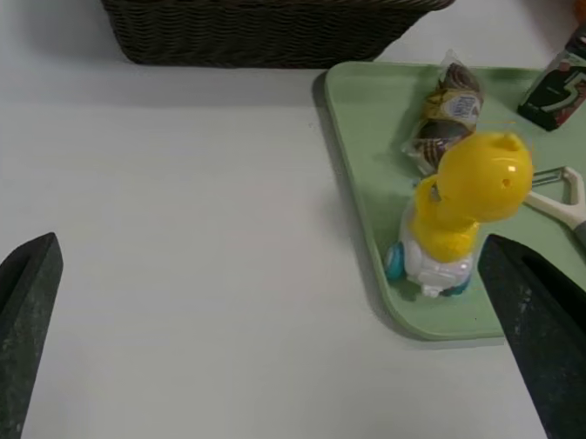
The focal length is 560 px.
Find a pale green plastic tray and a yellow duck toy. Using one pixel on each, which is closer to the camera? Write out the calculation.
Pale green plastic tray: pixel (378, 92), depth ~ 50.3 cm
Yellow duck toy: pixel (479, 188), depth ~ 31.9 cm
Compare the depths: 31.9 < 50.3
Closer: yellow duck toy
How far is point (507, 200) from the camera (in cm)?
31.6
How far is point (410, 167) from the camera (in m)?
0.462
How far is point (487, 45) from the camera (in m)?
0.571
